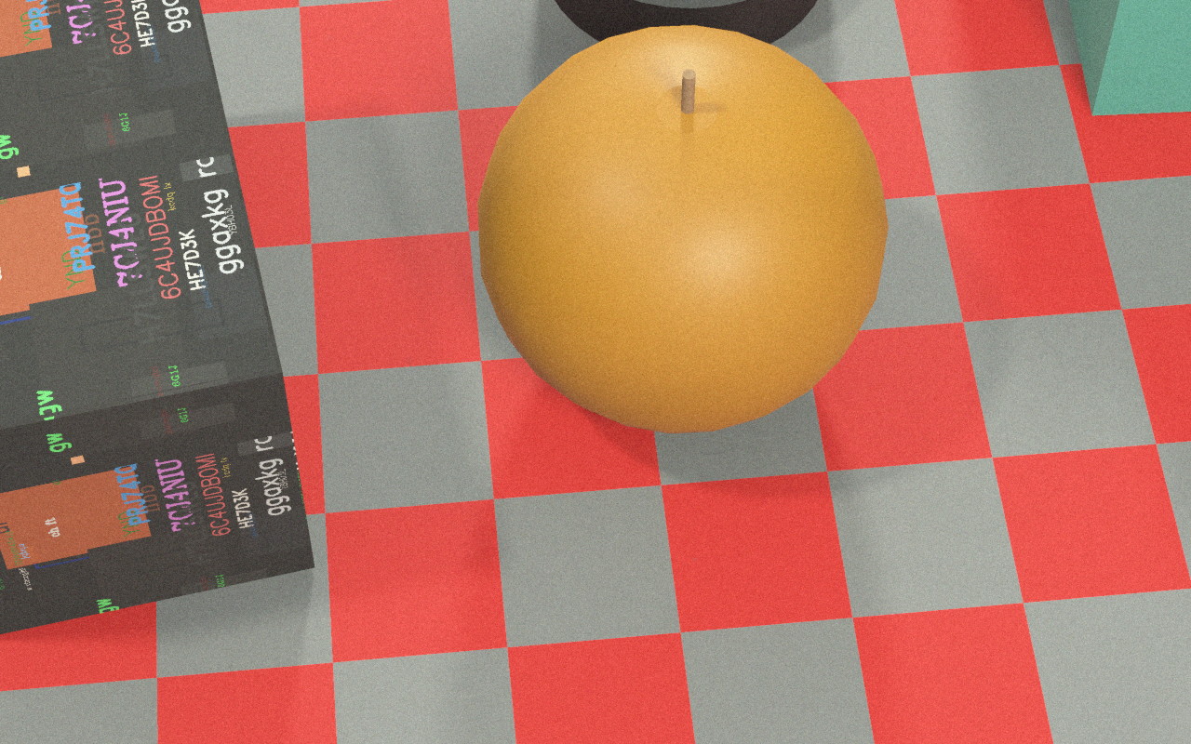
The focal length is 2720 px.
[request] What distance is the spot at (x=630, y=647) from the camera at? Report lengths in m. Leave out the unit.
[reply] 0.538
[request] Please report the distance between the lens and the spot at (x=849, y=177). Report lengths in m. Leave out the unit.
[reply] 0.525
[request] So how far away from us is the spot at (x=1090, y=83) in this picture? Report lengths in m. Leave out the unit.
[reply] 0.614
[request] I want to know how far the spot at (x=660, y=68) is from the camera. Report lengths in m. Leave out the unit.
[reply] 0.525
